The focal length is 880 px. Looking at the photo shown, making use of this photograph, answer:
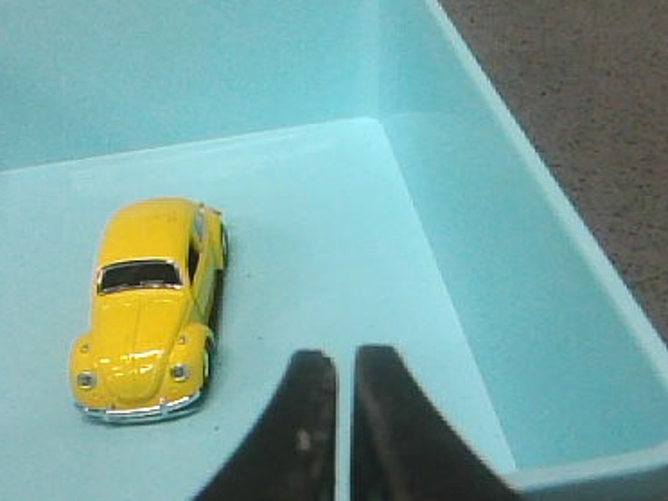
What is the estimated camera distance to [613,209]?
1.290 ft

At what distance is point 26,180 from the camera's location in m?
0.447

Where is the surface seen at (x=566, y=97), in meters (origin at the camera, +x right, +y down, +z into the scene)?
(0.126, -0.083, 0.478)

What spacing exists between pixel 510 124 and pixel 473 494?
0.185 metres

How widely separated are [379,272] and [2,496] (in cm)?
16.1

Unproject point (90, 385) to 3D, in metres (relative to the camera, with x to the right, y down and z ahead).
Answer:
(-0.083, 0.046, 0.306)

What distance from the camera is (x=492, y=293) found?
28.6cm

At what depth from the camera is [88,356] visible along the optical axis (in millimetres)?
307

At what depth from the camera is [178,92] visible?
438 mm

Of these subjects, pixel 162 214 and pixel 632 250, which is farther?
pixel 632 250

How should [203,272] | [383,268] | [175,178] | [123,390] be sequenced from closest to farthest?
[123,390] → [203,272] → [383,268] → [175,178]

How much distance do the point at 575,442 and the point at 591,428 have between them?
0.014m

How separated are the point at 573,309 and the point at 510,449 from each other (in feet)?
0.295

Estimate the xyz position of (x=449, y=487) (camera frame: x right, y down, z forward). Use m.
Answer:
(0.010, 0.021, 0.079)

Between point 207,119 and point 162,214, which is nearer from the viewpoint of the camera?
point 162,214

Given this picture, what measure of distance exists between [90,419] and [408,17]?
0.648 ft

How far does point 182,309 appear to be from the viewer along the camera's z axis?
31.7 centimetres

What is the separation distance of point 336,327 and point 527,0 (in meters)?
0.340

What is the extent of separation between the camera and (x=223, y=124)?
0.453m

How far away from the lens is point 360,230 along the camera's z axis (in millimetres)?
388

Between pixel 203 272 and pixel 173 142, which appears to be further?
pixel 173 142

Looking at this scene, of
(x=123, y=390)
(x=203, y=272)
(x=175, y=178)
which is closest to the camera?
(x=123, y=390)

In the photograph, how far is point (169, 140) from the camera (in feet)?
1.490
